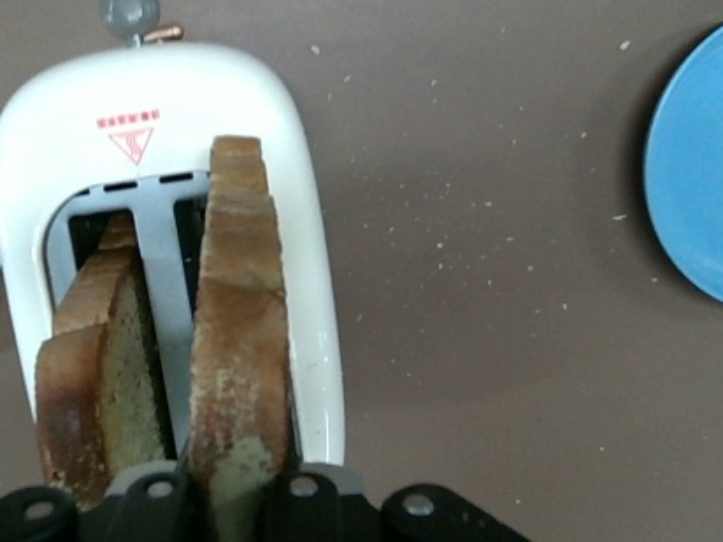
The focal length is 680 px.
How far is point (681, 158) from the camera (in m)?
0.430
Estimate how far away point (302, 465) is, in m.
0.129
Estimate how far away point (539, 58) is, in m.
0.426
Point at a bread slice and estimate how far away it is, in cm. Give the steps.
Position in the image: (241, 349)
Edges: (191, 362), (288, 366)
Size in the image = sqrt((288 - 191)^2 + (366 - 362)^2) = 97 px
Physical size ≈ 1.7 cm
Distance = focal length * physical size / size in the image = 680 * 1.7 / 97 = 11.9 cm
